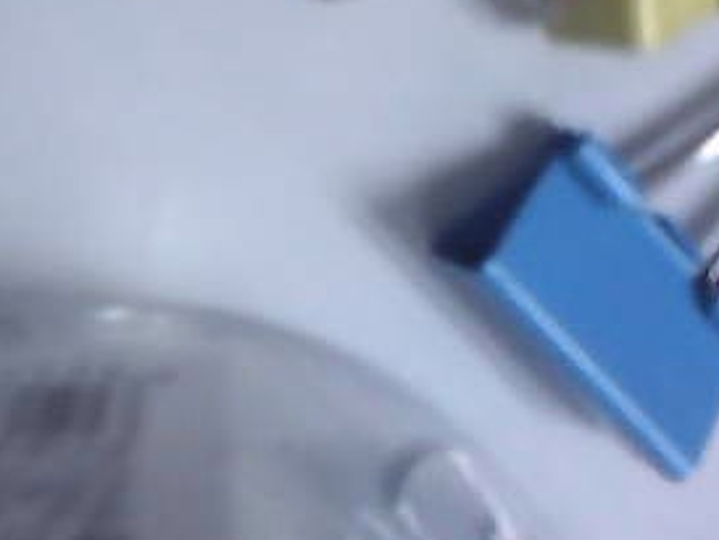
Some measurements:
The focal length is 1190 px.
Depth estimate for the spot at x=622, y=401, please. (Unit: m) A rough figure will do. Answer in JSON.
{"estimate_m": 0.10}
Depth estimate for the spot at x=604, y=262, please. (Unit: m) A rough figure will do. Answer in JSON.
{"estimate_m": 0.10}
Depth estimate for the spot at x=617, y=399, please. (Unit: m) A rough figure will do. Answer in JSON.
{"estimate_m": 0.10}
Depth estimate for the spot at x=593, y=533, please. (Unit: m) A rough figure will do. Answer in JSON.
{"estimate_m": 0.11}
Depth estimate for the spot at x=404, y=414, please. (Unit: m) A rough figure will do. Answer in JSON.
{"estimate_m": 0.11}
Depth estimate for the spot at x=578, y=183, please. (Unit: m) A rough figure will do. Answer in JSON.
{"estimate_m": 0.10}
